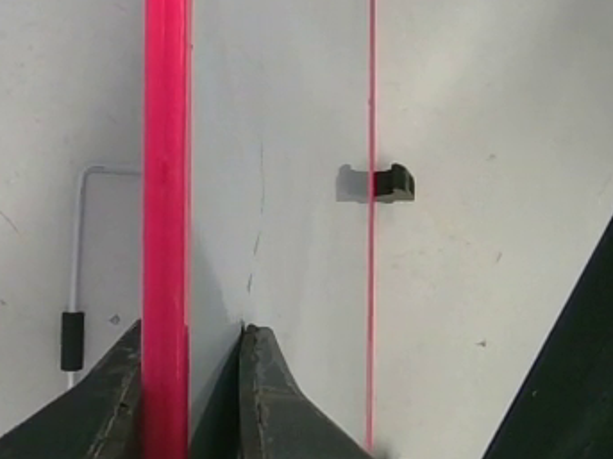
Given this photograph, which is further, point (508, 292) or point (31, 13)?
point (508, 292)

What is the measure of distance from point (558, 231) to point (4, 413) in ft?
1.081

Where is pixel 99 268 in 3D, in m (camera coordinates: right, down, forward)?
(-0.098, 0.018, 0.356)

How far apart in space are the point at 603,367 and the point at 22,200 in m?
0.354

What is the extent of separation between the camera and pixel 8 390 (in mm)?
336

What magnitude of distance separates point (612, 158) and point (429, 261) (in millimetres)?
148

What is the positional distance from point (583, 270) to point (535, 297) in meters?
0.040

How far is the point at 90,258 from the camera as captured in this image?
0.354 m

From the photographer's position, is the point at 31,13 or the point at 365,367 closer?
the point at 31,13

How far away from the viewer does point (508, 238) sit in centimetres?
46.1

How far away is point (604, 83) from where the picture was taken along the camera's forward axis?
497 millimetres

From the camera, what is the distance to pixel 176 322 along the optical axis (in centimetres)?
10.5

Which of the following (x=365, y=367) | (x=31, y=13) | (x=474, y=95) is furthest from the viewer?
(x=474, y=95)

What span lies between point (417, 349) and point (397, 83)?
0.479ft

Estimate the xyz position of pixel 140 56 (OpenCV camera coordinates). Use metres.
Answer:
(-0.080, -0.083, 0.367)

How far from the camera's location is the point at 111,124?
14.22 inches

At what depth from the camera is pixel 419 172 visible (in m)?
0.436

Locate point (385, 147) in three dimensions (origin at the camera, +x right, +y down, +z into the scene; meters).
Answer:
(0.041, -0.044, 0.427)

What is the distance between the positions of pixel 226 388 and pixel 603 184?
1.367 ft

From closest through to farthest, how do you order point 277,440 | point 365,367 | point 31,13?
point 277,440
point 31,13
point 365,367

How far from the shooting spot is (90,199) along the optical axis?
1.166 feet

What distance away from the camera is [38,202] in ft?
1.131

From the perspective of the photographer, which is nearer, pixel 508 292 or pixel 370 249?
pixel 370 249
